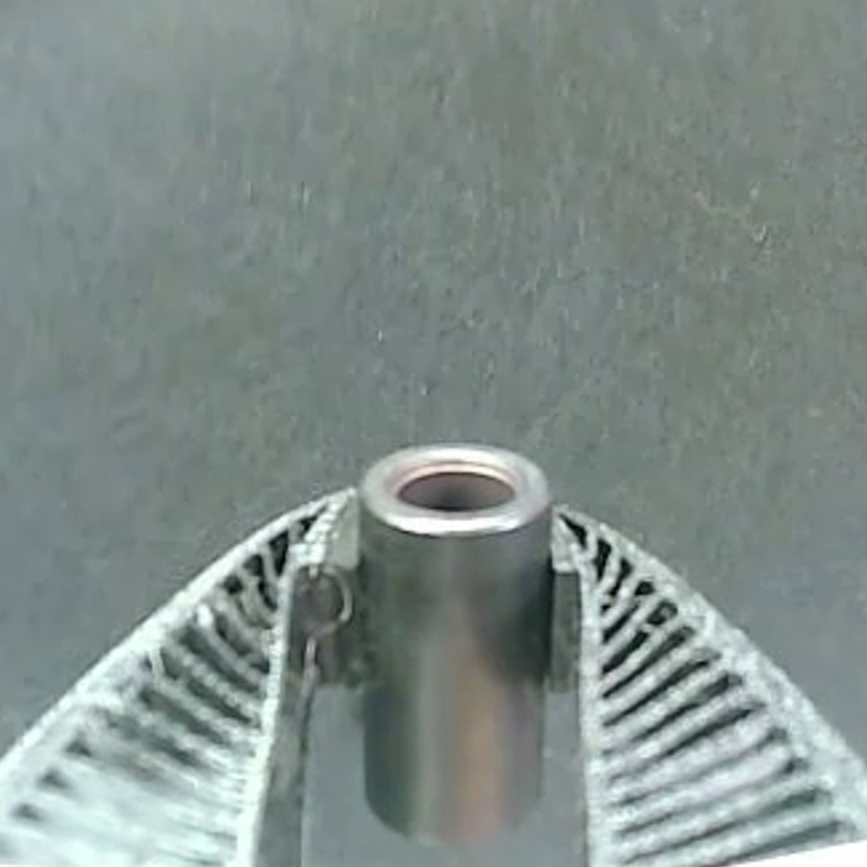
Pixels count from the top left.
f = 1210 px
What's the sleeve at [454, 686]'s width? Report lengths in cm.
~2.1 centimeters.
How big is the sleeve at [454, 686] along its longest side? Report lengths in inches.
~1.6 inches.
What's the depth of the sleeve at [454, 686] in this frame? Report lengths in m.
~0.119 meters.
